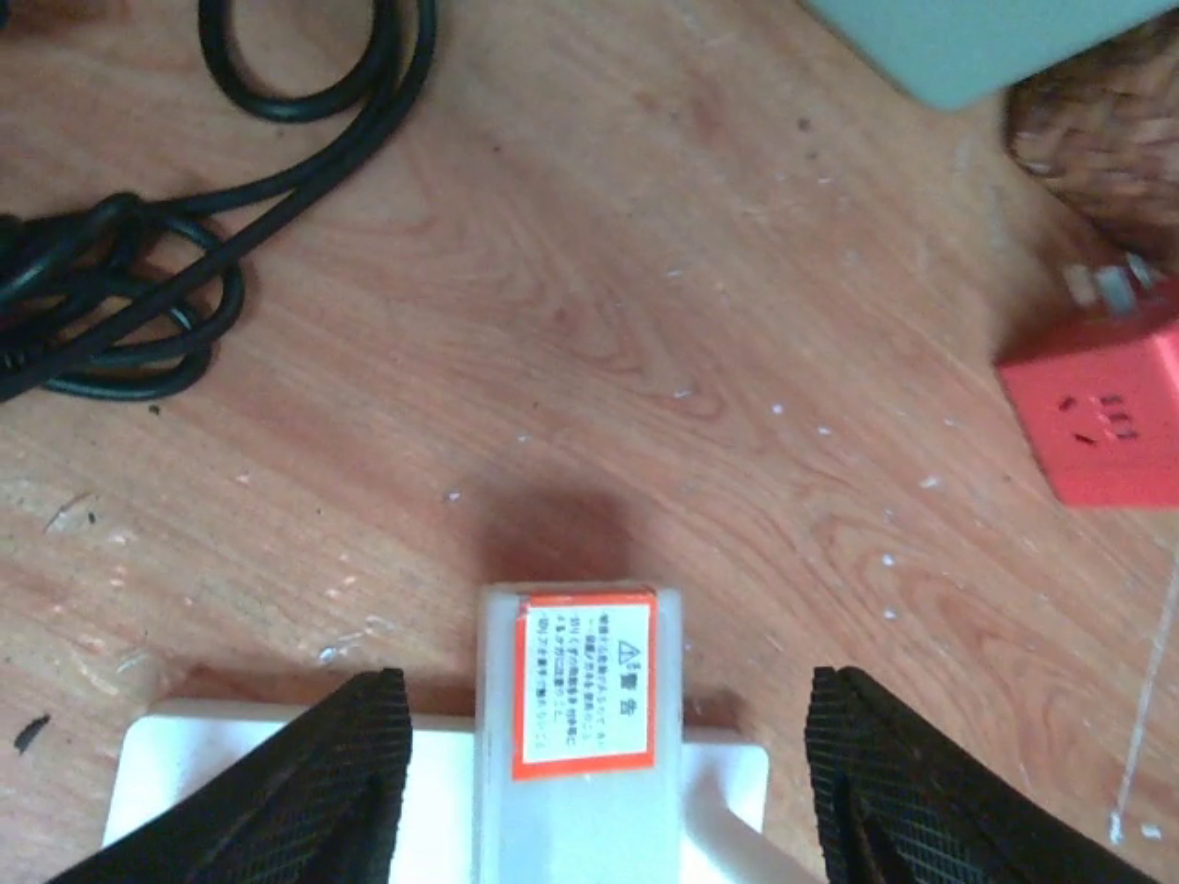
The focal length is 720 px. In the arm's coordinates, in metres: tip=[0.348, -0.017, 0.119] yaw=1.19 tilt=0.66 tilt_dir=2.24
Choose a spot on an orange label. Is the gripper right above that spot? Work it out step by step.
Orange label: at (586, 643)
Going straight down, the gripper lands at: (497, 636)
Gap right in the image ≈ 0.020 m
Gap up in the image ≈ -0.003 m
Image right, in the arm's axes = (cos(yaw), sin(yaw)) = (cos(1.19), sin(1.19)) = (0.372, 0.928)
Image up, in the arm's axes = (-sin(yaw), cos(yaw)) = (-0.928, 0.372)
Move = gap right × image right + gap up × image up = 0.020 × (0.372, 0.928) + (-0.003) × (-0.928, 0.372) = (0.010, 0.017) m
Target = tip + move = (0.348, -0.017) + (0.010, 0.017) = (0.358, 0.000) m
Length of the move = √(0.010² + 0.017²) = 0.01972 m
Lined up (within 0.02 m)? 0.01972 < 0.02, so yes
